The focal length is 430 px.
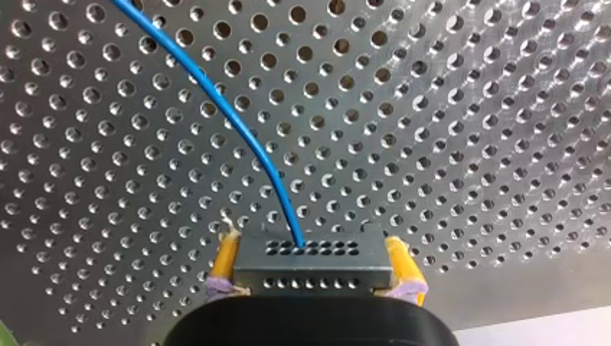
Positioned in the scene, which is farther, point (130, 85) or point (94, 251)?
point (94, 251)

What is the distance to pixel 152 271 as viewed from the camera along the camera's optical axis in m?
0.306

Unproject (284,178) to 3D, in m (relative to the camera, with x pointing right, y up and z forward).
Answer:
(-0.014, 0.004, 0.272)

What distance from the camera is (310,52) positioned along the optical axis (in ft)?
0.772

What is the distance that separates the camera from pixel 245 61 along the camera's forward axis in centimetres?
23.4

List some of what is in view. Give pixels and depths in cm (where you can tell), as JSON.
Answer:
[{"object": "black connector", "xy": [313, 267], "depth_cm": 10.6}, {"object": "cable", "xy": [238, 120]}]

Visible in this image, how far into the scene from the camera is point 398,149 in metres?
0.264

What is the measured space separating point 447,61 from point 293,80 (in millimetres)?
85

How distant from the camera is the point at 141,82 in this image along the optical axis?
0.783 ft

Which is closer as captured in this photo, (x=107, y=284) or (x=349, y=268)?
(x=349, y=268)

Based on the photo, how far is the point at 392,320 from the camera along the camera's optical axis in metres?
0.080

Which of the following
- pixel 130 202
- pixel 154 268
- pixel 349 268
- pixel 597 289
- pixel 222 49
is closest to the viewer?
pixel 349 268

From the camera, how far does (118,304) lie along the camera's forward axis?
0.322 meters

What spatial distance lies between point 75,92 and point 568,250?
335 millimetres

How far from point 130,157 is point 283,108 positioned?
0.319 ft

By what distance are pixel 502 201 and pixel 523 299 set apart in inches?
3.81

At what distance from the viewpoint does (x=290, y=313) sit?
8.0 cm

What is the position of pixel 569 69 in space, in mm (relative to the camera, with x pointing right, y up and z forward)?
(147, 64, 244)
